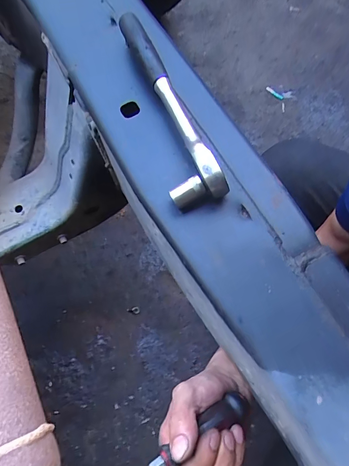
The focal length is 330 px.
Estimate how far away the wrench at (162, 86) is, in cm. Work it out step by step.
Opposite edges: (131, 12), (190, 206)
True size across the view ≈ 16.7 cm
Size in the image = sqrt((190 - 131)^2 + (206 - 12)^2) = 203 px
Distance = focal length * true size / size in the image = 330 * 16.7 / 203 = 27.1 cm
